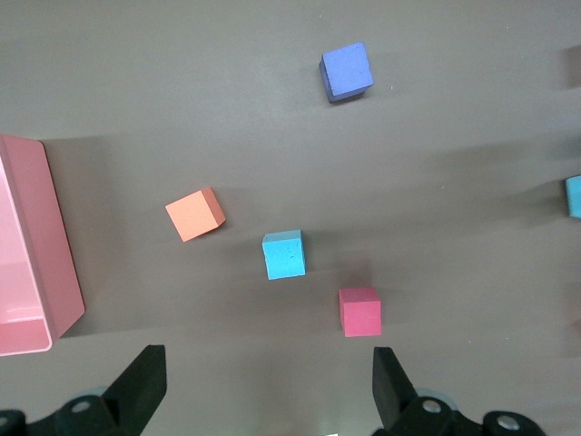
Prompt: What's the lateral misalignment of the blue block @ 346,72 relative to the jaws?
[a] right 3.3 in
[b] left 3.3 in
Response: [a]

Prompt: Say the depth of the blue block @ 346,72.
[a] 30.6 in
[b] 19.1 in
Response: [b]

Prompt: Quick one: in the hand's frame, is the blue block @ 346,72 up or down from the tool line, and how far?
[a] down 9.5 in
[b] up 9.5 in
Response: [b]

